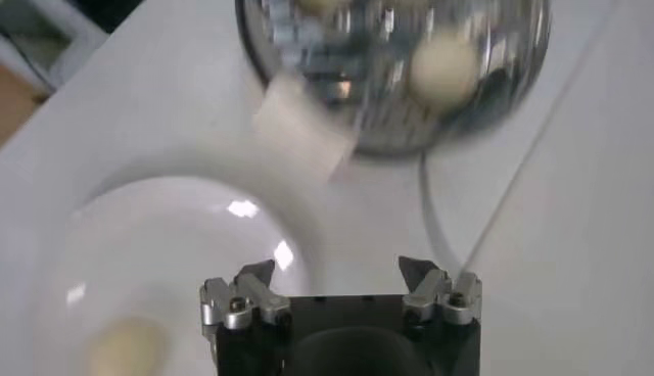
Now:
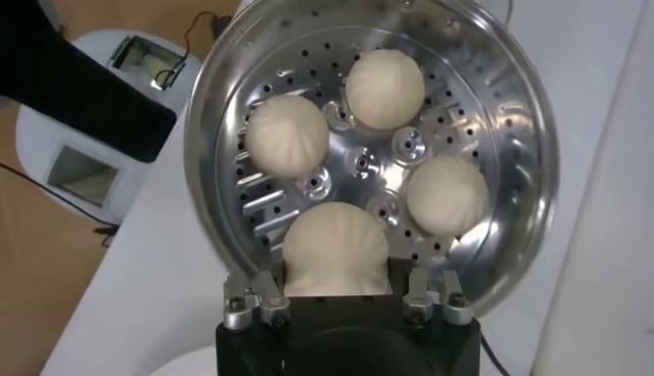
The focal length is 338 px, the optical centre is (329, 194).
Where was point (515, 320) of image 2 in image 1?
[456, 232]
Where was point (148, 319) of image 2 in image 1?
[118, 144]
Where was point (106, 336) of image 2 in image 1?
[68, 149]
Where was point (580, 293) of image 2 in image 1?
[510, 224]
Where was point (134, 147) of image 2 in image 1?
[103, 15]
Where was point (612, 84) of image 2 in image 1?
[574, 64]
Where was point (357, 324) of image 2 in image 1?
on the gripper
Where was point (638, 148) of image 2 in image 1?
[579, 122]
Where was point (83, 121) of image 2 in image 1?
out of view
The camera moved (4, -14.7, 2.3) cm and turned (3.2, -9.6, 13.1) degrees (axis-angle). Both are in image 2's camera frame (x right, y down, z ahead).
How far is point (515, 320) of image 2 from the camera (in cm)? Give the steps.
Match in image 1: (456, 232)
Lens distortion: small
Without the rotation = (456, 232) rotated by (-3.2, 9.6, -13.1) degrees = (534, 216)
Disparity in y = 216 - 320 = -104 px
Pixels from centre = 216 - 194 = 22 px
Depth = (focal length * move down - pixels from centre * move ahead) / disparity = (338 * (-14.7) - 22 * 2.3) / (-104) = (-4968.6 - 50.6) / (-104) = -5019.2 / (-104) = 48.3 cm
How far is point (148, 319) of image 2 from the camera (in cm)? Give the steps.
Match in image 1: (118, 144)
Lens distortion: small
Without the rotation = (118, 144) rotated by (-3.2, 9.6, -13.1) degrees = (187, 205)
Disparity in y = 205 - 319 = -114 px
Pixels from centre = 205 - 194 = 11 px
Depth = (focal length * move down - pixels from centre * move ahead) / disparity = (338 * (-14.7) - 11 * 2.3) / (-114) = (-4968.6 - 25.3) / (-114) = -4993.9 / (-114) = 43.8 cm
